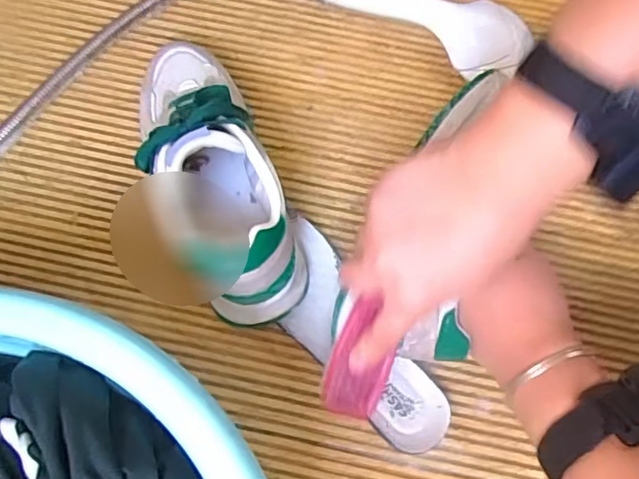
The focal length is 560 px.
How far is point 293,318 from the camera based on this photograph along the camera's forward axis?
44.9 cm

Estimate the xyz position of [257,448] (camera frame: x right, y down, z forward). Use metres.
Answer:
(-0.049, 0.163, 0.434)

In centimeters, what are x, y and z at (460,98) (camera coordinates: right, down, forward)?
(10.2, -10.2, 40.3)

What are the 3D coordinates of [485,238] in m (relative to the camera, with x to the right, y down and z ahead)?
(0.087, -0.001, 0.293)

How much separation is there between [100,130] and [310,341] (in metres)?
0.261

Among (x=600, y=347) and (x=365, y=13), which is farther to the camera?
(x=365, y=13)

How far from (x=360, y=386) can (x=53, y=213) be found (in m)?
0.296

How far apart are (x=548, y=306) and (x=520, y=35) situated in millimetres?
277

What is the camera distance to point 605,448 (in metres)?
0.278

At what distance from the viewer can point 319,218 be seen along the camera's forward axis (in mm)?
478

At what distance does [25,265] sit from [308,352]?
245mm

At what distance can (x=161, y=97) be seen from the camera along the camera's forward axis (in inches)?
17.40

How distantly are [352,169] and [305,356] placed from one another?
0.544ft

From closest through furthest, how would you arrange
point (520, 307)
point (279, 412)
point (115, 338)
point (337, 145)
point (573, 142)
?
point (573, 142)
point (115, 338)
point (520, 307)
point (279, 412)
point (337, 145)

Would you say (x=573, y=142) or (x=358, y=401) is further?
(x=358, y=401)

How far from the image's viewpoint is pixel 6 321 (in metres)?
0.306

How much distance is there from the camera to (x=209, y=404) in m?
0.301

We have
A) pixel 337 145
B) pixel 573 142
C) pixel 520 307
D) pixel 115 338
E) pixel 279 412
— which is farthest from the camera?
pixel 337 145

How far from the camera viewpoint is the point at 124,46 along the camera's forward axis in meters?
0.503

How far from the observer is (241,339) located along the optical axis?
0.453 meters

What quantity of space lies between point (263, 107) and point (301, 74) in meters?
0.047

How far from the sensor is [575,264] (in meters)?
0.475

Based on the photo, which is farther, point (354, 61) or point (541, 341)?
point (354, 61)
